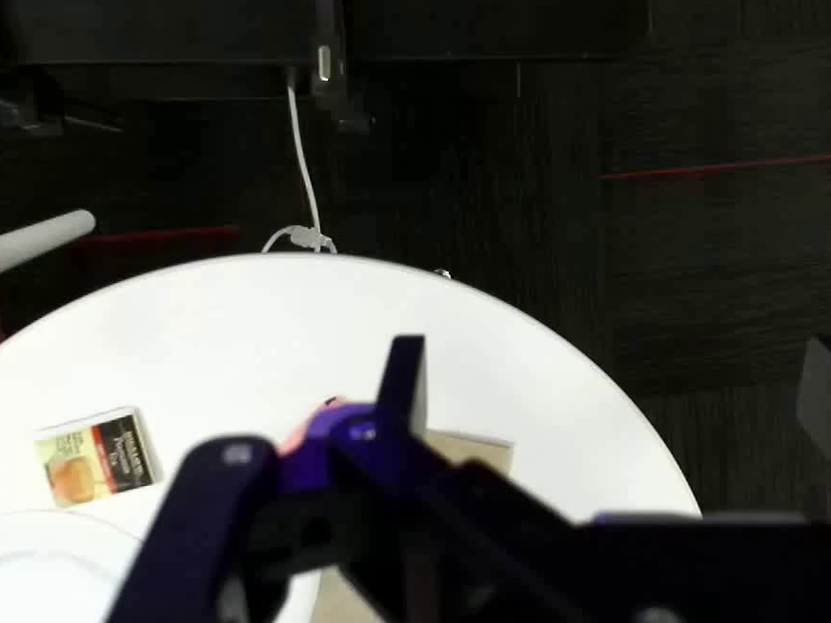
- Determine whether the tea packet is narrower than 8.4 cm.
[1] No
[2] Yes
- 2
- Along the viewing direction, how far away is the tea packet?
[1] 23 cm
[2] 12 cm
[3] 44 cm
[4] 84 cm
- 3
